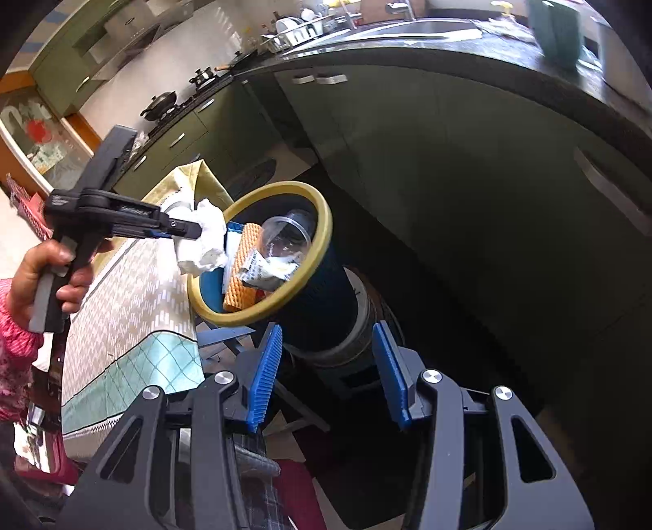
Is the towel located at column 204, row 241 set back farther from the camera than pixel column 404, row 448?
No.
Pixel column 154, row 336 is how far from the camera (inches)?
Approximately 9.6 inches.
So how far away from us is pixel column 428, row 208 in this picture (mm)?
Its depth is about 563 millimeters.
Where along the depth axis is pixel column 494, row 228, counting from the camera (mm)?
370 millimeters from the camera.
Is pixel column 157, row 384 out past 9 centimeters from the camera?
Yes.
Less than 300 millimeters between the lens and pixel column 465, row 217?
No.
